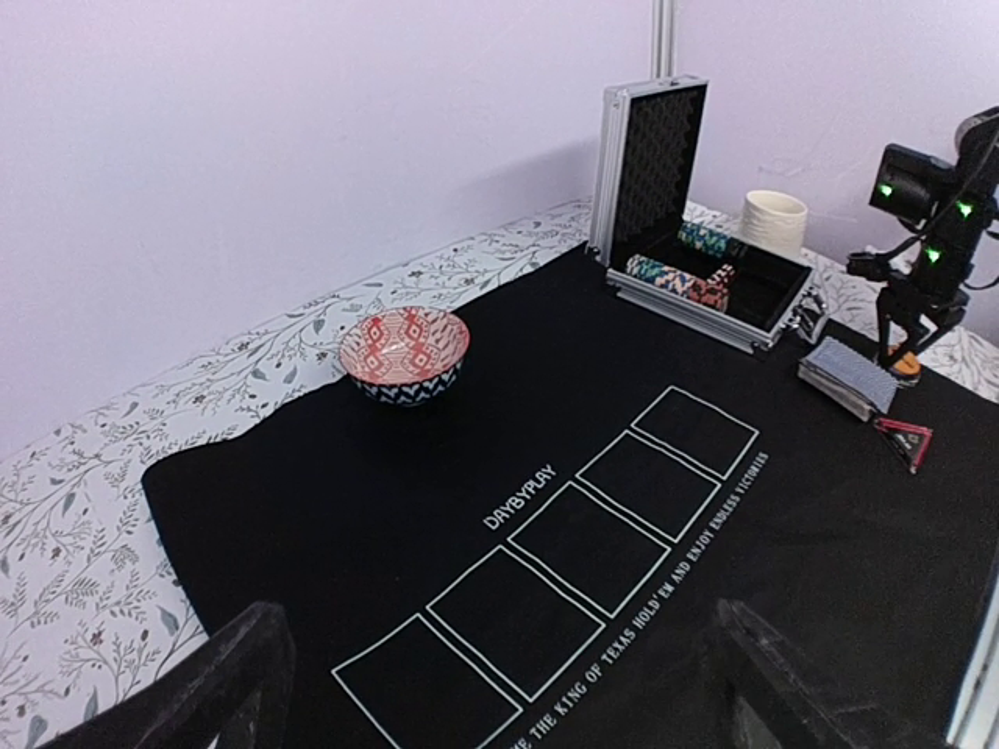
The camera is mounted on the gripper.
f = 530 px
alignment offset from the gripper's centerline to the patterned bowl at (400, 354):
9.4 centimetres to the left and 12.3 centimetres down.
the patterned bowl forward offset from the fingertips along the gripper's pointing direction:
40.7 centimetres.
